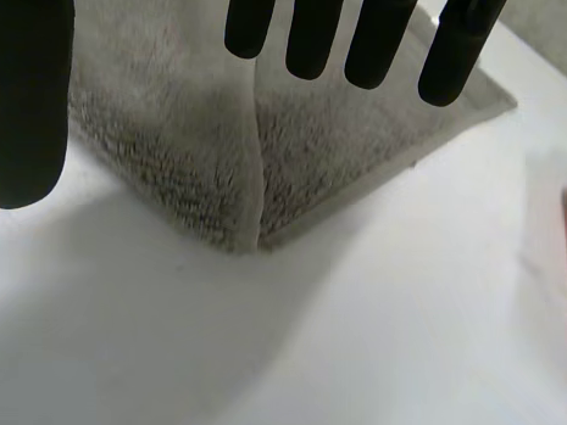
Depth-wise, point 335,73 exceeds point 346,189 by 51 mm.
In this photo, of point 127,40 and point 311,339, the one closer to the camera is point 311,339.
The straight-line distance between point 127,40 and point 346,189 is 122 mm.
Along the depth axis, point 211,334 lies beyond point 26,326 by 27 mm.
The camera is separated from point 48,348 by 130 mm.
